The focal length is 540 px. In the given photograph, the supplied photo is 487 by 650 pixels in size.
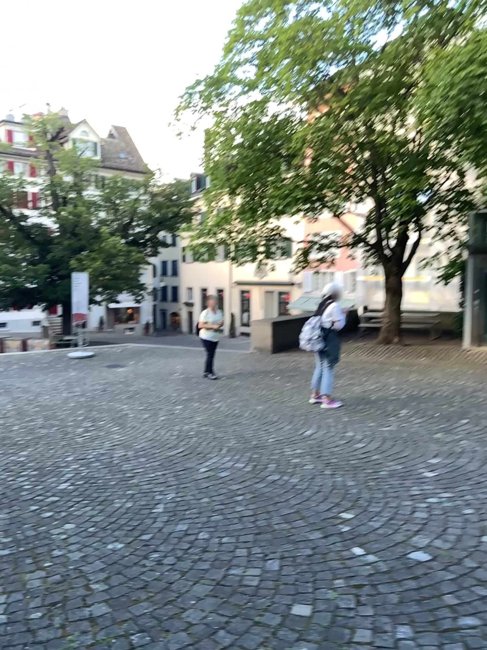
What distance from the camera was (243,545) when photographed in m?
2.88

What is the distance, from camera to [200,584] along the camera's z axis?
252 cm

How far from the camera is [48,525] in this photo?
329cm

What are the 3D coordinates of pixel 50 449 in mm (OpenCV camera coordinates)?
(-1753, 1202, 4969)

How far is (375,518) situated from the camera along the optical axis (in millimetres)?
3150

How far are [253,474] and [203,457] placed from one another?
2.22 feet

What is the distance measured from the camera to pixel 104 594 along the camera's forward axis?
247 cm

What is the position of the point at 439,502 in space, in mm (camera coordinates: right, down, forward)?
(1202, 1131, 3326)

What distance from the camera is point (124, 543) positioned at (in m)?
2.98

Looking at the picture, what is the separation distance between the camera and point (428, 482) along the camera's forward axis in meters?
3.68

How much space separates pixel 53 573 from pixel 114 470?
1649 millimetres

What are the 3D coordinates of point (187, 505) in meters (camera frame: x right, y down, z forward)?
(-0.35, 1.21, 3.52)

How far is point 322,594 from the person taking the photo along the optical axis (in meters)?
2.38

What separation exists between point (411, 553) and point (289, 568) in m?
0.62

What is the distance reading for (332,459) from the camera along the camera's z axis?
4348mm
